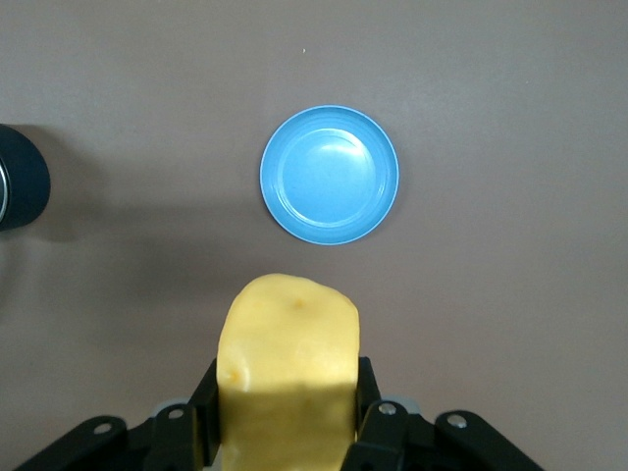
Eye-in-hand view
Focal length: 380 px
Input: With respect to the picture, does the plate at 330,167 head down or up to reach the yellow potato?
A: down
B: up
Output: A
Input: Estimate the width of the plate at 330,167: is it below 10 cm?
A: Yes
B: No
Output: B
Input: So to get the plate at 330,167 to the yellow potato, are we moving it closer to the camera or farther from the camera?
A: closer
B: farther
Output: A
